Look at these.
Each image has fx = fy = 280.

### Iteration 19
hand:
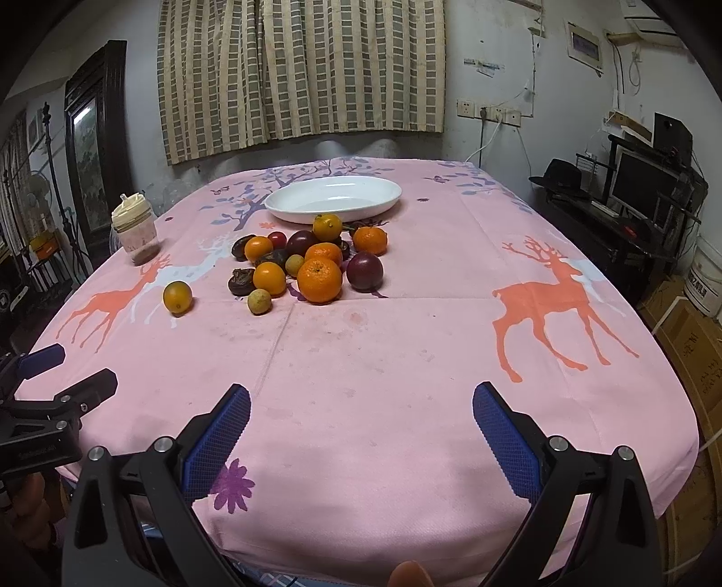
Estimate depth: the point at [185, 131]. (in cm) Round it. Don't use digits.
Ninety-eight centimetres.

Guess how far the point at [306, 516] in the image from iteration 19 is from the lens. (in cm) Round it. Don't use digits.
Twelve centimetres.

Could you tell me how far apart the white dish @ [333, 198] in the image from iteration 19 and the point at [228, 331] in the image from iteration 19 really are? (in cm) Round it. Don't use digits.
Thirty-nine centimetres.


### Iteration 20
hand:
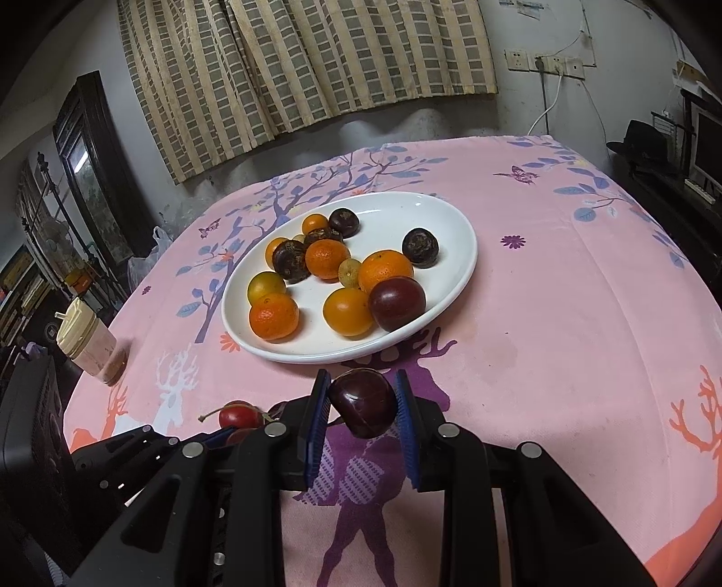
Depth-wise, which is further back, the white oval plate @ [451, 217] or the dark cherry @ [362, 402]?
The white oval plate.

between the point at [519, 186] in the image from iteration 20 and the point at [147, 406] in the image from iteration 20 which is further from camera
The point at [519, 186] in the image from iteration 20.

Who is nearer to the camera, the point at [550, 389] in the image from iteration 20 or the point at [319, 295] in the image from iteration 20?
The point at [550, 389] in the image from iteration 20.

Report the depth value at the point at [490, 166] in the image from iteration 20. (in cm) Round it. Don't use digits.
Thirty-nine centimetres.

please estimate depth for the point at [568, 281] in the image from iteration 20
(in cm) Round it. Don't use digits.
Nineteen centimetres.

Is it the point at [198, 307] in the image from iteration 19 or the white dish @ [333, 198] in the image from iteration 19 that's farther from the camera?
The white dish @ [333, 198] in the image from iteration 19.

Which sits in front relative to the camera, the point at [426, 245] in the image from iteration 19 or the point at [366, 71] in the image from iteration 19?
The point at [426, 245] in the image from iteration 19.

